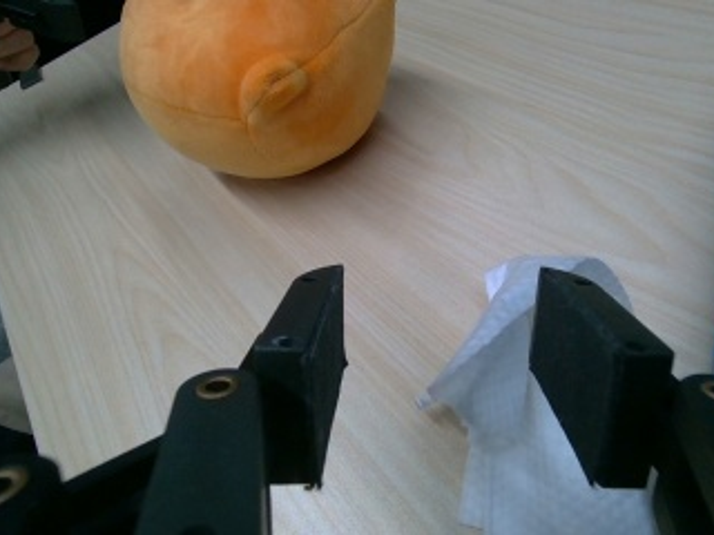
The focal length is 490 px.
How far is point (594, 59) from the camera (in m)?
0.273
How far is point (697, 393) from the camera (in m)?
0.066
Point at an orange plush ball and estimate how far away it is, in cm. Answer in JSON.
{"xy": [255, 72], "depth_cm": 19.5}
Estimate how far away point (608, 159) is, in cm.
22.5
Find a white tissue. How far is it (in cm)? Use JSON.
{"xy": [529, 495], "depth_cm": 14.7}
